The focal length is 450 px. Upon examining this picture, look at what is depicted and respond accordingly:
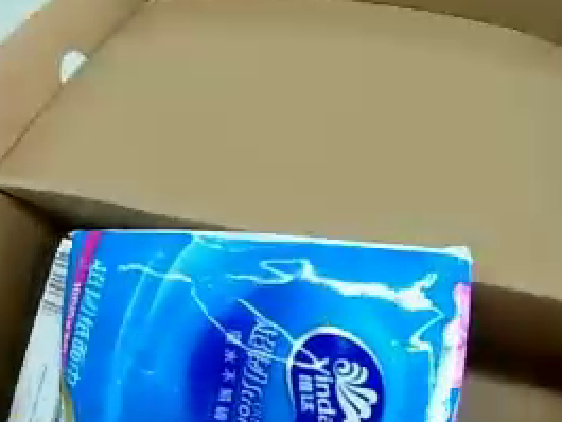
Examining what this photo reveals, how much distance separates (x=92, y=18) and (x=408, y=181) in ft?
0.60

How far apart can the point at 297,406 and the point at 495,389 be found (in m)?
0.14

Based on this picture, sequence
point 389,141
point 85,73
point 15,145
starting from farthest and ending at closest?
point 85,73 → point 15,145 → point 389,141

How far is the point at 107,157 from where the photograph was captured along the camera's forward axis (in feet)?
0.53

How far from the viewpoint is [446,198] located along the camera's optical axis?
13.5 cm

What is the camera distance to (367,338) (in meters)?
0.08

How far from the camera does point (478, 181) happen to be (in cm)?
13.9

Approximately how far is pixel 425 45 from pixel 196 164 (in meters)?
0.12

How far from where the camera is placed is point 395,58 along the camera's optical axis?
18.2 cm

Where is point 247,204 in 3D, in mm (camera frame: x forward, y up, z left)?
(138, 2, 10)

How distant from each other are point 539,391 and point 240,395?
165 millimetres

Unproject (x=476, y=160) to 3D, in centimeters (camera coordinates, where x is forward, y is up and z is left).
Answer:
(14.5, 1.9, -6.8)

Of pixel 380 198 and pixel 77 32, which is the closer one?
pixel 380 198

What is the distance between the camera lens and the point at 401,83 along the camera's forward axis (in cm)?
17.1

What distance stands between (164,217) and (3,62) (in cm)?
11.3

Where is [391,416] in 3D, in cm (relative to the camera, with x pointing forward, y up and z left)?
(7.6, -3.8, -2.2)

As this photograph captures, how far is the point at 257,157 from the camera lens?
15.1 cm

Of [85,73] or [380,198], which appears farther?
[85,73]

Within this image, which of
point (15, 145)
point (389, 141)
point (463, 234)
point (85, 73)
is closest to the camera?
point (463, 234)

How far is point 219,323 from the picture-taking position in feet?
0.27

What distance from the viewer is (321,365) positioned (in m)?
0.08

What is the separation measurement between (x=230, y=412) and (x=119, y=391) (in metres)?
0.02

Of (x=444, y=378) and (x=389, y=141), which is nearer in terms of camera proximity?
(x=444, y=378)
